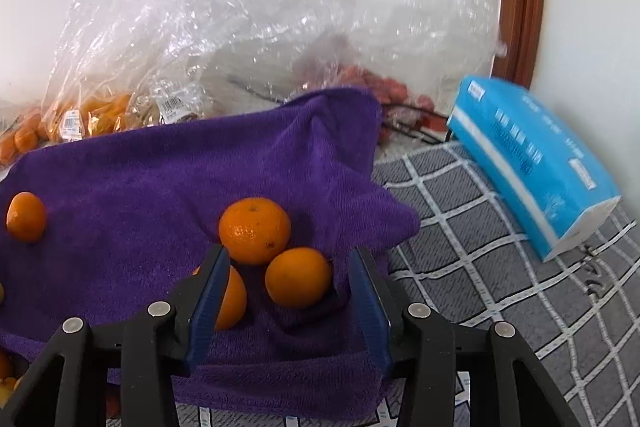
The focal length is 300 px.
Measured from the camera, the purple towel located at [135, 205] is 216 millimetres away.
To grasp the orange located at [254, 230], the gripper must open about 41 millimetres.
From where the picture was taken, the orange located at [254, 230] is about 159 millimetres away.
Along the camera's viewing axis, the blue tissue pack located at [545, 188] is 141 millimetres out.
